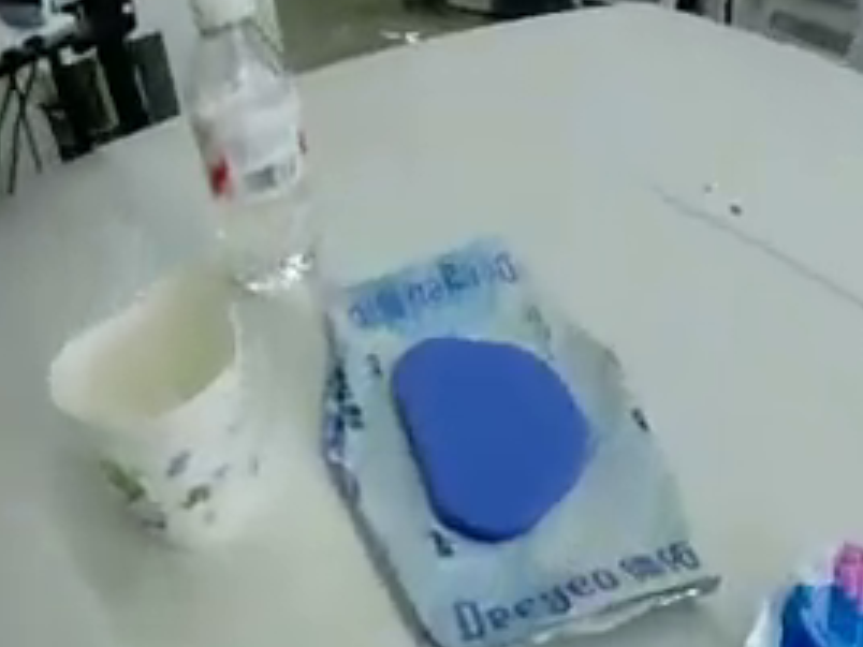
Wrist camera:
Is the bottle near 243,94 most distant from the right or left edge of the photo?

right

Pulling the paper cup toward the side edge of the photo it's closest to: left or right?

left

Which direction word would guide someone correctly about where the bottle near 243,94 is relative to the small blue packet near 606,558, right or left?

left

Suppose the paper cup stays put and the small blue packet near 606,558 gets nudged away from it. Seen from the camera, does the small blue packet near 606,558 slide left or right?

right

